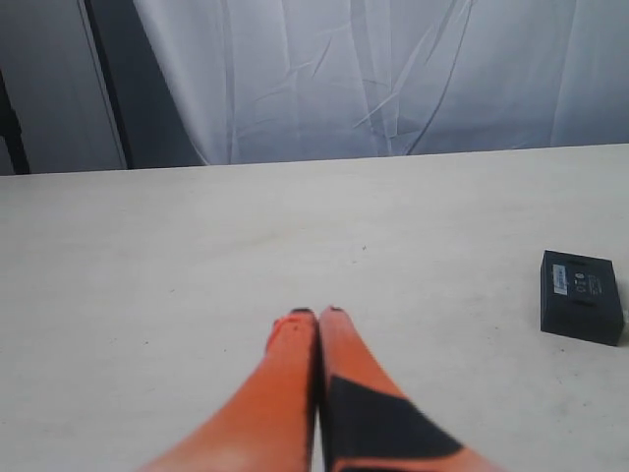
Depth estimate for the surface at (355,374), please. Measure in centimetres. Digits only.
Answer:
8.5
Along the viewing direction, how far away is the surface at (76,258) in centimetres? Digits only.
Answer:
51.1
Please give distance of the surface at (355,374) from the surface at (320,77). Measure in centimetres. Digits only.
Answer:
71.2
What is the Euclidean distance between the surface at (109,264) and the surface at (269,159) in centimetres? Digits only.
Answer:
36.8
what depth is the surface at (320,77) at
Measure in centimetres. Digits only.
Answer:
75.5
